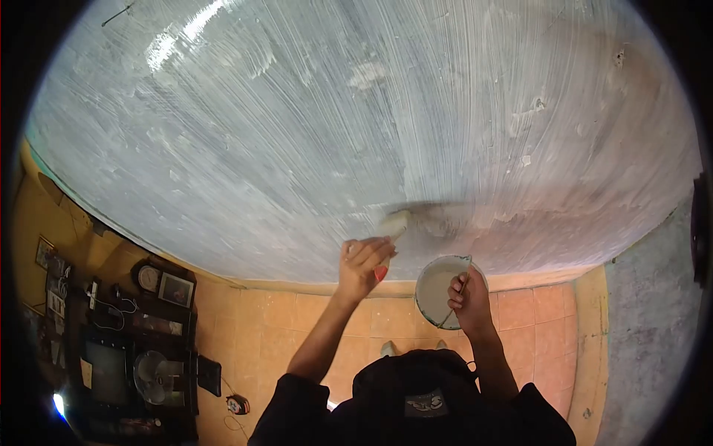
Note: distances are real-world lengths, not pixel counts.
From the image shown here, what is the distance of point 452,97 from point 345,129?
0.522 ft

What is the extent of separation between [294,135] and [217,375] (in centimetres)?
213.0

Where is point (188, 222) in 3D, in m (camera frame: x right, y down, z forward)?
(-0.614, -0.027, 0.644)

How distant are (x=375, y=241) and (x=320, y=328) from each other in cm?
20.2

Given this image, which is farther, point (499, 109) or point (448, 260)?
point (448, 260)

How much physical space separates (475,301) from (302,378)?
0.357 metres

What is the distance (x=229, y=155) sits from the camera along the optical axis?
35.5cm

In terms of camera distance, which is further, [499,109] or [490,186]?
[490,186]

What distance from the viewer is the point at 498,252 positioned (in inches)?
28.39

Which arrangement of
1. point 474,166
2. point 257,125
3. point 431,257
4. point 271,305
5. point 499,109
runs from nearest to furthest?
1. point 499,109
2. point 257,125
3. point 474,166
4. point 431,257
5. point 271,305

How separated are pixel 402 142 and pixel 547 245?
739 millimetres

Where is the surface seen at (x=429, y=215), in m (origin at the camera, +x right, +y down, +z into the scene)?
(0.162, -0.034, 0.522)

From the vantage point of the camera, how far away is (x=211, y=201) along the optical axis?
0.502 meters

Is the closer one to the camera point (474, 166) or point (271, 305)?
point (474, 166)

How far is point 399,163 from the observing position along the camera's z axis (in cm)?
37.1

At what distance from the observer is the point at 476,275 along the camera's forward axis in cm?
36.6

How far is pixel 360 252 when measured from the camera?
0.402 meters

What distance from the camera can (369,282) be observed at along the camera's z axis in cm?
39.4

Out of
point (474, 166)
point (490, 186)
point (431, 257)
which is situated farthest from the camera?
point (431, 257)

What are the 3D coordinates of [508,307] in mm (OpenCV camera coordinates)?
(1060, 551, 1325)

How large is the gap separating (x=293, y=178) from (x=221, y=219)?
34.8 centimetres

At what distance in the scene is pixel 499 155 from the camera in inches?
12.54

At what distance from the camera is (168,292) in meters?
1.615
